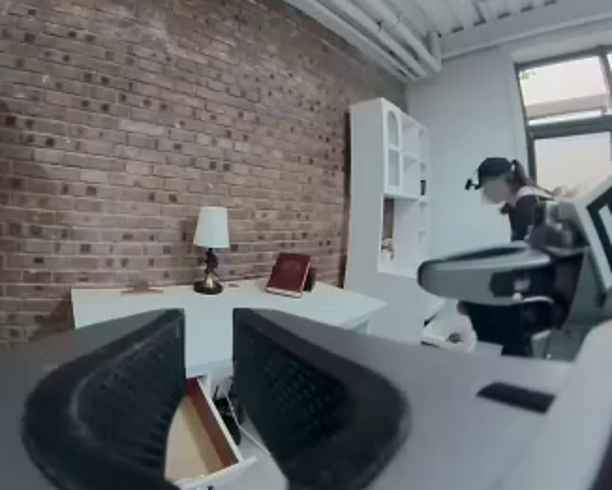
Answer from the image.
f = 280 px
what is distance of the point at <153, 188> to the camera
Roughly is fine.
105cm.
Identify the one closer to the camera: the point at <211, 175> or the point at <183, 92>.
The point at <183, 92>.
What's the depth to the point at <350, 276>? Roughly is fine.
213cm.
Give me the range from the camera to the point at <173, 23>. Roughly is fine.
95cm.
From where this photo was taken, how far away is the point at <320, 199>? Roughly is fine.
192cm.
